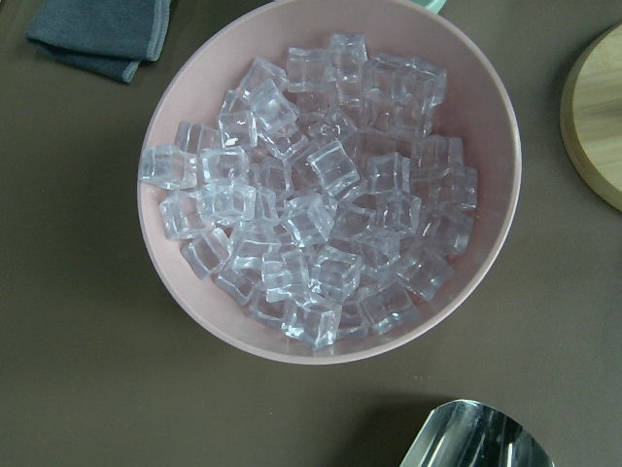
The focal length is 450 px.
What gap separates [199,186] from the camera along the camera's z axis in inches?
10.38

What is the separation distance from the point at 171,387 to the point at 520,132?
307 mm

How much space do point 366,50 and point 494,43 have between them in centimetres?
11.2

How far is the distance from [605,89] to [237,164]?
0.242 meters

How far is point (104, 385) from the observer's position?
0.341 metres

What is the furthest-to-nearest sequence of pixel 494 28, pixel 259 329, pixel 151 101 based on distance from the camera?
pixel 151 101 > pixel 494 28 > pixel 259 329

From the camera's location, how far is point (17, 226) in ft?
1.271

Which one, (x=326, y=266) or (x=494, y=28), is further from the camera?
(x=494, y=28)

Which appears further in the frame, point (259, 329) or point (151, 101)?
point (151, 101)

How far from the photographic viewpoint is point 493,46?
0.326 metres

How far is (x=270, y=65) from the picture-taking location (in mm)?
285

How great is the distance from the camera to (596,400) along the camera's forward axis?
26.9 centimetres

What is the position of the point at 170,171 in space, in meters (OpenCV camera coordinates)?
(-0.079, -0.034, 0.252)

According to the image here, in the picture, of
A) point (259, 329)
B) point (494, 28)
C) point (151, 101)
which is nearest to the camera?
point (259, 329)

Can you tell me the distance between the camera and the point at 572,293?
0.283 meters

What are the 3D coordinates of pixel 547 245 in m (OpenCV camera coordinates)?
(0.153, 0.009, 0.292)

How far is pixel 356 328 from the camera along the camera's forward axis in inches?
9.26

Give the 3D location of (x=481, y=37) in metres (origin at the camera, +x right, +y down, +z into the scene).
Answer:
(0.124, -0.143, 0.329)

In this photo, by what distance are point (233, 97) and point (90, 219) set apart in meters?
0.175

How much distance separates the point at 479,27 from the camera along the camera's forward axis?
0.331 m

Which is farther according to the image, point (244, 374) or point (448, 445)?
point (244, 374)

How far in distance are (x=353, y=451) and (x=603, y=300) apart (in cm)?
18.5

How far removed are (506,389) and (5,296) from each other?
15.51 inches
